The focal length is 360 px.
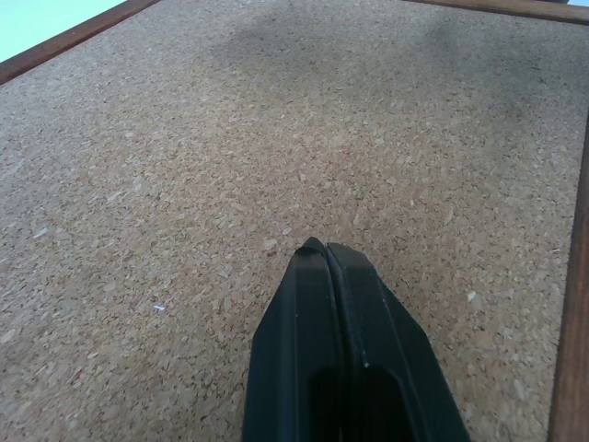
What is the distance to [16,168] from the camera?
0.463ft

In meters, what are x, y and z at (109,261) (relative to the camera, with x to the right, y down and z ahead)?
(-0.057, 0.011, 0.110)

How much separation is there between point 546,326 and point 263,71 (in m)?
0.15

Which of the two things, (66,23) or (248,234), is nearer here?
(248,234)

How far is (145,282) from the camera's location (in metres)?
0.10

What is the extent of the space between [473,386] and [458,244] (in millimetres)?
40

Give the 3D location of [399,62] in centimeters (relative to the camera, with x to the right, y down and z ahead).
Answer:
(5.1, -7.9, 17.5)

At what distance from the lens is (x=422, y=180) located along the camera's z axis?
0.12 m

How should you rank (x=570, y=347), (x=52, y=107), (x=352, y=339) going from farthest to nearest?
1. (x=52, y=107)
2. (x=570, y=347)
3. (x=352, y=339)

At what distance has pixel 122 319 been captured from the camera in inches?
3.86

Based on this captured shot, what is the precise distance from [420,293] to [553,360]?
0.03 meters

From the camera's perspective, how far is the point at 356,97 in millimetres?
158

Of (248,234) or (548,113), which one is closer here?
(248,234)

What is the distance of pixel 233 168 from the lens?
133 mm

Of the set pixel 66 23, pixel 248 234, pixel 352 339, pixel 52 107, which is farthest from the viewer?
pixel 66 23

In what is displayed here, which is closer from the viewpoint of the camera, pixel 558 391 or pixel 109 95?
pixel 558 391

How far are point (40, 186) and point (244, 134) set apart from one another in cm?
7.8

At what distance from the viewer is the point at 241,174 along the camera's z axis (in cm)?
13.1

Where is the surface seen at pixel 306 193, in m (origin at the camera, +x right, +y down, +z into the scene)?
(0.004, -0.010, 0.124)

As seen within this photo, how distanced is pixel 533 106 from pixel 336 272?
123mm

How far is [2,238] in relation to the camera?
0.389 ft

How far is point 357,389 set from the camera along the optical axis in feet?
0.20

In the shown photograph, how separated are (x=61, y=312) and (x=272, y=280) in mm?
60
